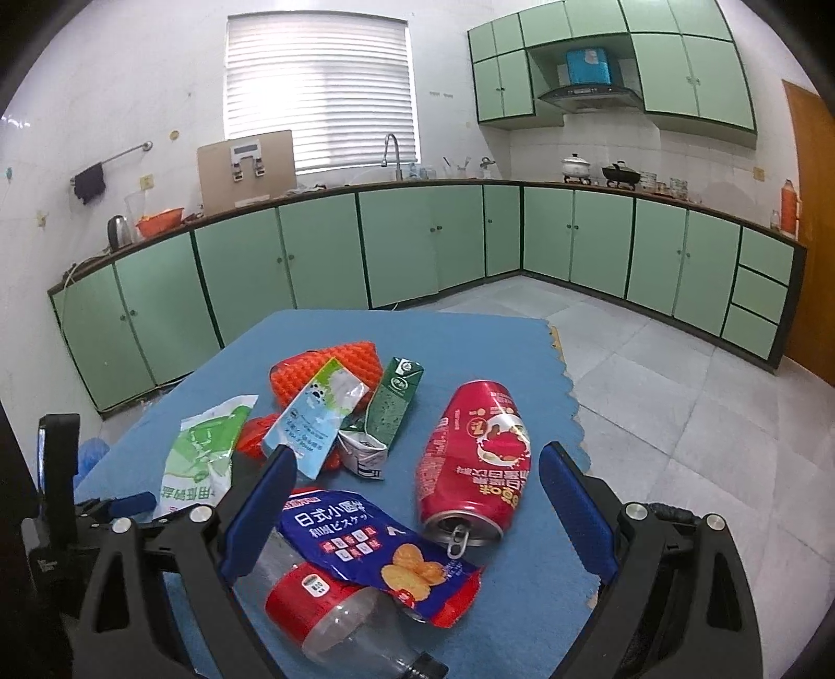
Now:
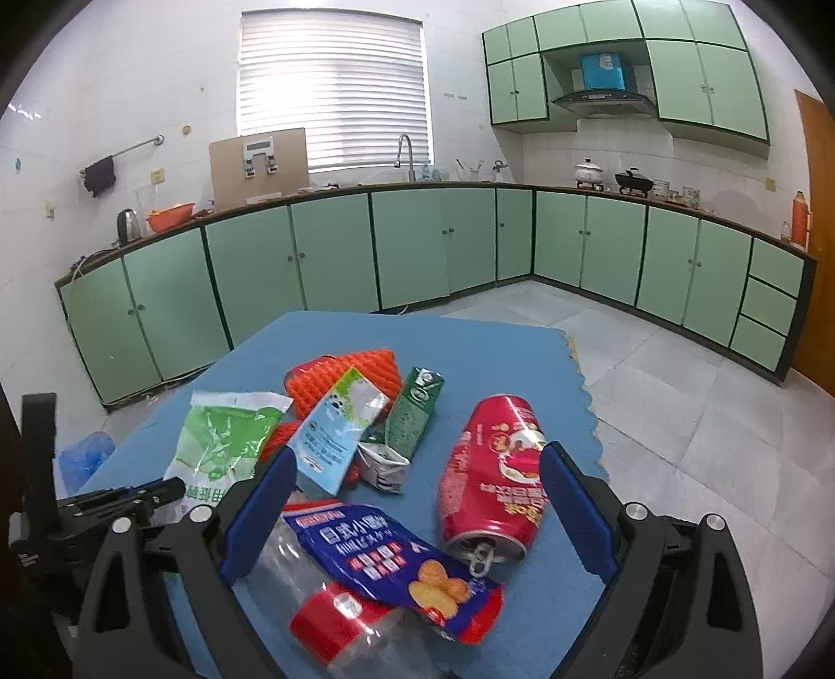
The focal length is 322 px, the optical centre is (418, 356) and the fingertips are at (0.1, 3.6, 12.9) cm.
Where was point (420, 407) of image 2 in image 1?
[400, 396]
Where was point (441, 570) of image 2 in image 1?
[417, 554]
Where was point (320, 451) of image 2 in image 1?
[301, 438]
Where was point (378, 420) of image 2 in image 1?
[358, 408]
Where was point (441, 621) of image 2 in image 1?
[411, 603]
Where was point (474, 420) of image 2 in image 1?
[452, 406]
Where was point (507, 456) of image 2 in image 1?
[484, 440]
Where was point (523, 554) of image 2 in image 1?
[500, 535]
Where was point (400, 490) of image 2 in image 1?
[380, 476]
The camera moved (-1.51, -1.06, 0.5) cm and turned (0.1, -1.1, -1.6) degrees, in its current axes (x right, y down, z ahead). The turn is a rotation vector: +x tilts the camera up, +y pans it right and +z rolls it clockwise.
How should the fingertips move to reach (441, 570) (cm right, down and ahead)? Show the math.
Match in image 1: (417, 554)
Lens distortion: too large to triangulate
Estimated depth ≈ 16.9 cm
Right of the camera ≈ 1.5 cm
Down from the camera ≈ 13.5 cm
From the fingertips = (right, down, depth) - fingertips = (1.5, 13.5, 16.9) - (0.1, 3.6, 12.9) = (1.4, 9.9, 4.0) cm
Between the fingers? no
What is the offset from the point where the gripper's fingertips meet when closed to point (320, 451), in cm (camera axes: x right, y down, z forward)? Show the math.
Match in image 1: (301, 438)
Lens distortion: small
Without the rotation = (301, 438) rotated by (-0.1, 1.1, 1.6) degrees = (306, 435)
Shift in y = 435 - 451 = -16 px
Pixels from centre = 435 - 356 = 79 px
Depth = (focal length * move down - pixels from centre * move ahead) / shift = (322 * (-1.06) - 79 * 0.5) / (-16) = (-341.32 - 39.5) / (-16) = -380.82 / (-16) = 23.8 cm
Right of the camera ≈ -7.7 cm
Down from the camera ≈ 7.6 cm
From the fingertips = (right, down, depth) - fingertips = (-7.7, 7.6, 23.8) - (0.1, 3.6, 12.9) = (-7.8, 4.0, 10.9) cm
Between the fingers? no
